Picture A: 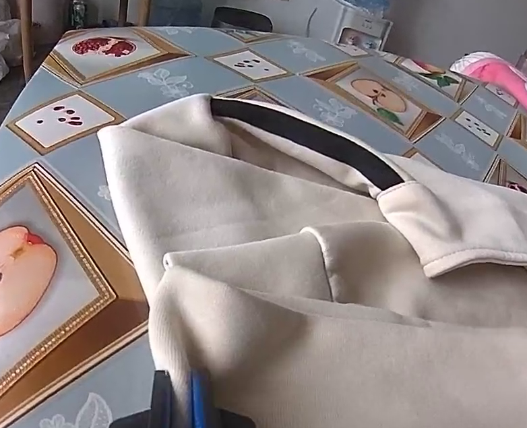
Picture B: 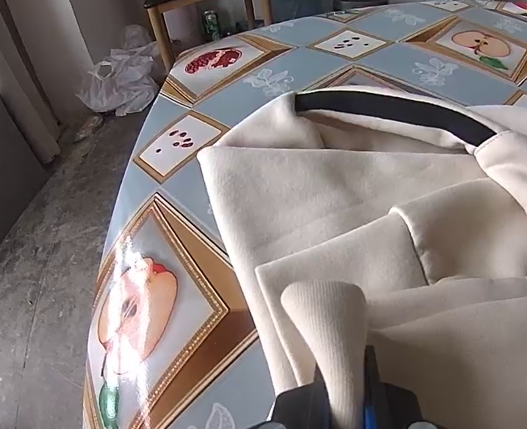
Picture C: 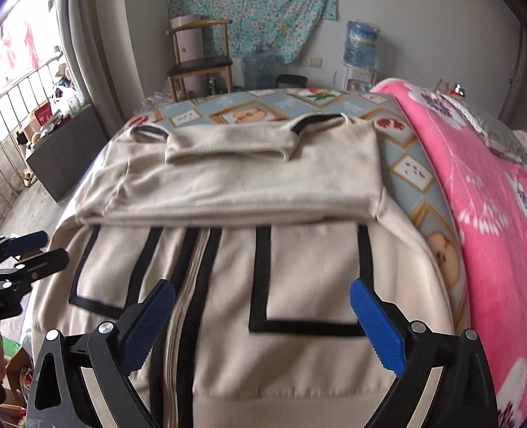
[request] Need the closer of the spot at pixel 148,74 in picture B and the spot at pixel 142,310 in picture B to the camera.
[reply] The spot at pixel 142,310 in picture B.
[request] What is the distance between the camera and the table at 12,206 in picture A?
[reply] 19.6 centimeters.
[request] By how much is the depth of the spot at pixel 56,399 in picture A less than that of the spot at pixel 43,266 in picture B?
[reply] 80.4 centimeters.
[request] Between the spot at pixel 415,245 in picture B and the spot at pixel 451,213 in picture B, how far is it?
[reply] 2.8 centimeters.
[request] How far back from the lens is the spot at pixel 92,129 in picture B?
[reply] 134.6 centimeters.
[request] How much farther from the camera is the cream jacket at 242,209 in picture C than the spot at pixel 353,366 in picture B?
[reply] 13.9 centimeters.
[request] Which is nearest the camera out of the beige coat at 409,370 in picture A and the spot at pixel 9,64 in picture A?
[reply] The beige coat at 409,370 in picture A.
